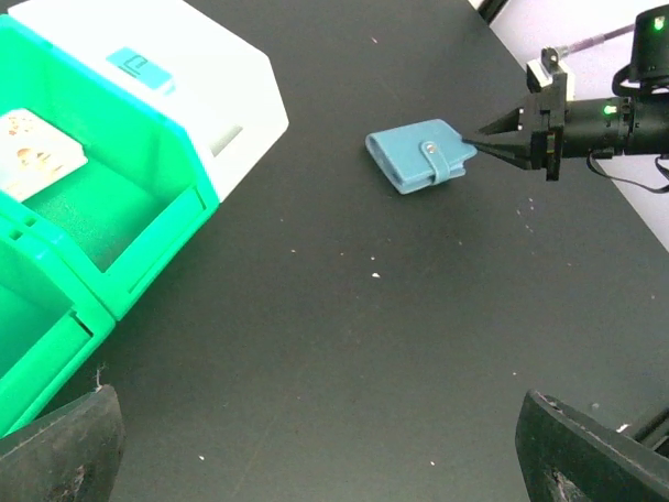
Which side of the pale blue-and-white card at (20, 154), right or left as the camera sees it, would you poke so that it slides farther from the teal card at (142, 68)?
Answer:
right
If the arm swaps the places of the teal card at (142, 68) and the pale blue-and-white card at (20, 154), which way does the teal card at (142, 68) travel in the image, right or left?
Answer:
left
